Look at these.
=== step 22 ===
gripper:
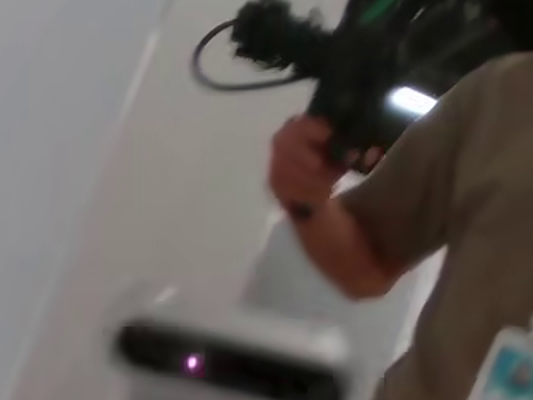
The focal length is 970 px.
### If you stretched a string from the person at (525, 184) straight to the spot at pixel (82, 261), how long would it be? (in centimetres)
99.1 cm

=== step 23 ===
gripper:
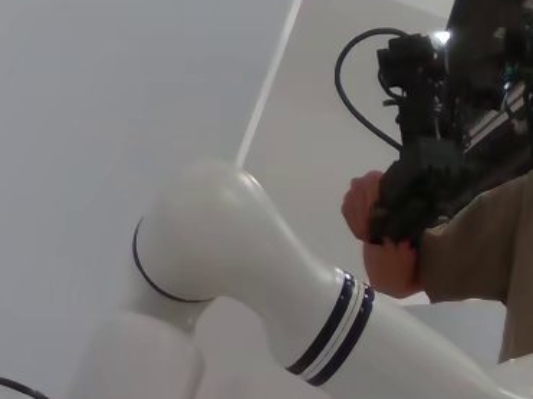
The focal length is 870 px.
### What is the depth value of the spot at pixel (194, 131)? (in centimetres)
82.4 cm

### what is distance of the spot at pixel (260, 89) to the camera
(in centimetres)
84.7 cm

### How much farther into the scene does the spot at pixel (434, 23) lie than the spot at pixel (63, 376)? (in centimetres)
139.7 cm

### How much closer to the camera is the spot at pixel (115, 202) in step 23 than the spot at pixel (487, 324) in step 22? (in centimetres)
14.7 cm

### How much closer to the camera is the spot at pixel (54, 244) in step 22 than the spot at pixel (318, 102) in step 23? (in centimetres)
133.1 cm

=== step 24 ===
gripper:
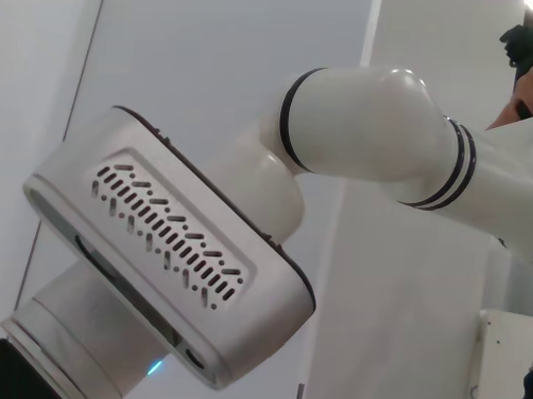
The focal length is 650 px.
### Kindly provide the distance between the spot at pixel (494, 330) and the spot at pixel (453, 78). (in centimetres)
76.7 cm

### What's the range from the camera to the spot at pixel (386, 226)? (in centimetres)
187.9 cm

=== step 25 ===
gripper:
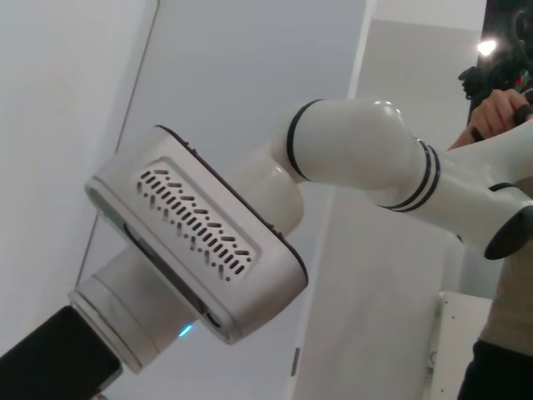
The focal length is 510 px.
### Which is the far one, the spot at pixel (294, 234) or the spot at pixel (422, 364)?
the spot at pixel (422, 364)

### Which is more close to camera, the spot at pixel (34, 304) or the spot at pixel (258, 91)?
the spot at pixel (34, 304)

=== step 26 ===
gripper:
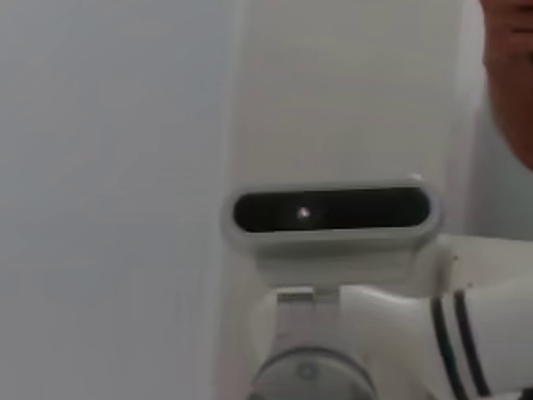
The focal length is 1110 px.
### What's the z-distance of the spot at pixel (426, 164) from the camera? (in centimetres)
194.5 cm

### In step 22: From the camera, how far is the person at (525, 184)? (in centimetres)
96.0 cm

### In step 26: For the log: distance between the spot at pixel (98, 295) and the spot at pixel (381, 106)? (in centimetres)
115.9 cm

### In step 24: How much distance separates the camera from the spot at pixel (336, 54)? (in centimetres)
89.5 cm

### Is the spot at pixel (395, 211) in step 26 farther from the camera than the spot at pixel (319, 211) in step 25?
no

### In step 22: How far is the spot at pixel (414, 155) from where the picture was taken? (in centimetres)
109.4 cm

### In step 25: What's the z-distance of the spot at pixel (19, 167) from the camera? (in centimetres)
69.8 cm

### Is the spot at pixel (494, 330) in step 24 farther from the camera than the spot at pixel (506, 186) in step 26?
no

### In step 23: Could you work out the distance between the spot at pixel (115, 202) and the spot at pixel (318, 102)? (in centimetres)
129.6 cm

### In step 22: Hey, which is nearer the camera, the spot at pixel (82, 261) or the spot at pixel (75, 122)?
the spot at pixel (75, 122)

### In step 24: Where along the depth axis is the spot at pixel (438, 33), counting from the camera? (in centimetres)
203.6 cm

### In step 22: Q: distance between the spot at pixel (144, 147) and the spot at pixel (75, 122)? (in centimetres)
108.9 cm

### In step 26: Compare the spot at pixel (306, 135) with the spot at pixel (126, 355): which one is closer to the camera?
the spot at pixel (126, 355)

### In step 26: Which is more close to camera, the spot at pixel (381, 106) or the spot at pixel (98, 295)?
the spot at pixel (98, 295)

